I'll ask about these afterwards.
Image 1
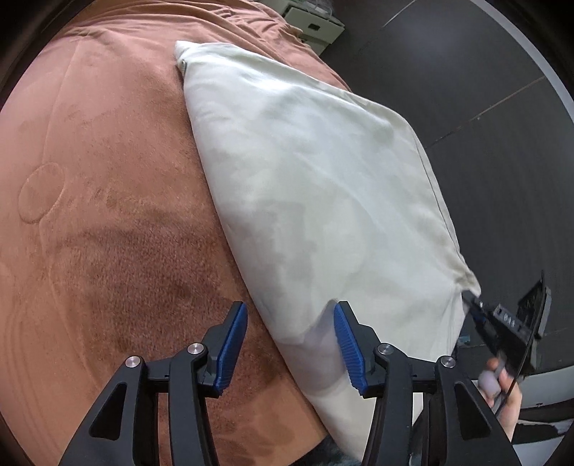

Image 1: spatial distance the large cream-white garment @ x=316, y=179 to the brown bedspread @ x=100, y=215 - 0.144 m.
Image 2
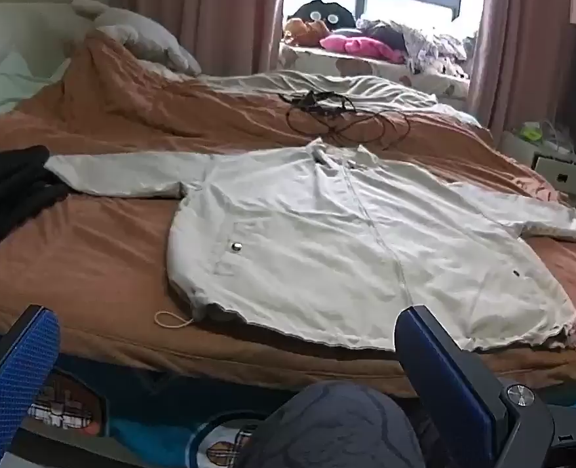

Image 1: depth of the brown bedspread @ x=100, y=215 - 0.100 m.
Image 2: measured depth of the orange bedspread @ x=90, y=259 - 0.508 m.
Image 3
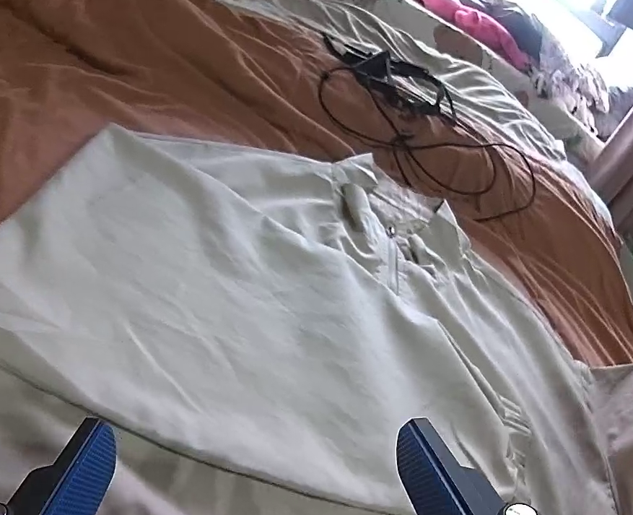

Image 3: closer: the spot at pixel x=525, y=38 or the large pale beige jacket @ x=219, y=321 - The large pale beige jacket @ x=219, y=321.
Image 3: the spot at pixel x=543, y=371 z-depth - 0.468 m.
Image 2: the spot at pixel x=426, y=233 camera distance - 0.707 m.
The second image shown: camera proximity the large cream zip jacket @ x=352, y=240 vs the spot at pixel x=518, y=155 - The large cream zip jacket @ x=352, y=240.
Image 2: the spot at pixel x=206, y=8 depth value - 1.730 m.
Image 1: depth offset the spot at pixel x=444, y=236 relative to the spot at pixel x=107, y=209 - 0.121 m.
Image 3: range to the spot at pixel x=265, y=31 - 0.666 m.
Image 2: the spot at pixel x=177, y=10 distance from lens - 1.732 m.
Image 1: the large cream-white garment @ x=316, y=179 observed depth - 0.140 m.
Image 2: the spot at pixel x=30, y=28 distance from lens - 1.134 m.
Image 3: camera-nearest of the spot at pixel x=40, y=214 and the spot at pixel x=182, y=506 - The spot at pixel x=182, y=506.
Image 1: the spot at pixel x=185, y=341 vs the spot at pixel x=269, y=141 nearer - The spot at pixel x=185, y=341.
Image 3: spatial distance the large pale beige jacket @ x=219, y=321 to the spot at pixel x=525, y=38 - 1.692 m.
